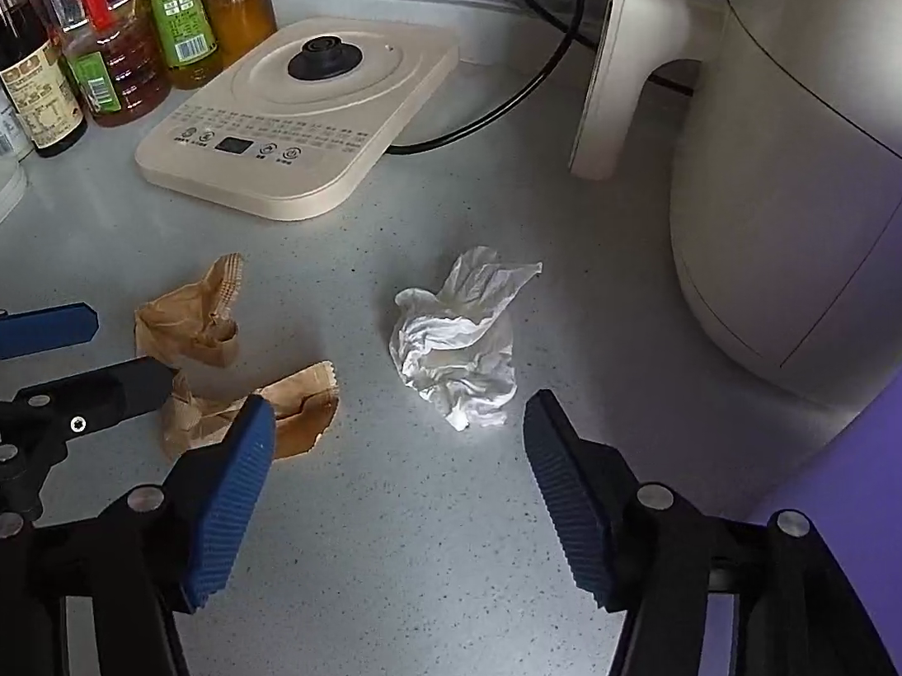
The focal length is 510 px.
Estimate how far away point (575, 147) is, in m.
0.246
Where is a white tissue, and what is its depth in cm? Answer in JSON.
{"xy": [449, 349], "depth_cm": 20.9}
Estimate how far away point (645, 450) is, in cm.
18.3
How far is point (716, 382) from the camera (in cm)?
19.6
